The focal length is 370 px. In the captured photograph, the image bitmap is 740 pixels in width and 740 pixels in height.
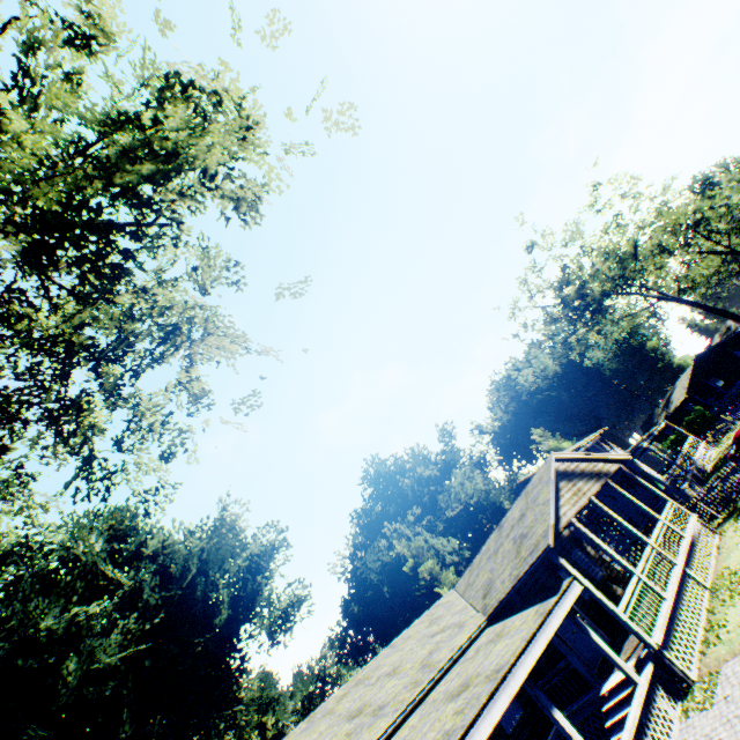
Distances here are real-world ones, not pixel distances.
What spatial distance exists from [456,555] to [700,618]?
35.1 meters

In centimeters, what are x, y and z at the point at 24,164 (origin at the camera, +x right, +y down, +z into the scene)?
(-334, -199, 358)

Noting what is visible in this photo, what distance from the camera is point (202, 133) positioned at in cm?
502

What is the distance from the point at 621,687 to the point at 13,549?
137 feet

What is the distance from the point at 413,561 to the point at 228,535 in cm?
1925

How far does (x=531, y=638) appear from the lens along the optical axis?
9266mm

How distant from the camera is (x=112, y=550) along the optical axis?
32.9 meters

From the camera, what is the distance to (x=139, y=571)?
33.6m

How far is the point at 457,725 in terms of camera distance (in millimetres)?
7547

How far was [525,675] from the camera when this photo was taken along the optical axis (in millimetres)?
8492

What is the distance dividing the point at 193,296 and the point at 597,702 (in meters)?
17.7

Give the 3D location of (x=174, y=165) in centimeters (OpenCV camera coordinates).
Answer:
(-290, -302, 547)

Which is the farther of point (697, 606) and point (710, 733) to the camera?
point (697, 606)

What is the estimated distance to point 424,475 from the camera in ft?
175

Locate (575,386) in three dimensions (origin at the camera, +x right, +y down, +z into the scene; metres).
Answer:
(43.16, 3.53, 77.81)

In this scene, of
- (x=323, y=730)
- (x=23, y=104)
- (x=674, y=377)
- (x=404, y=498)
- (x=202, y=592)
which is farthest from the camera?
(x=674, y=377)

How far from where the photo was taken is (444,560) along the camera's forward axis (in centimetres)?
4356

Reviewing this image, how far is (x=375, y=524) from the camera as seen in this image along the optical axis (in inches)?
2074

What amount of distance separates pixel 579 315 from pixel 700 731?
114 ft

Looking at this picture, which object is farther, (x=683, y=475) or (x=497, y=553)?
(x=683, y=475)

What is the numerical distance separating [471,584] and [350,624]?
36827 mm

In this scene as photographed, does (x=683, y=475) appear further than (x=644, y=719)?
Yes

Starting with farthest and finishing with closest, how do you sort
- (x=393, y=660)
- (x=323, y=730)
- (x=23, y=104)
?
(x=393, y=660) → (x=323, y=730) → (x=23, y=104)
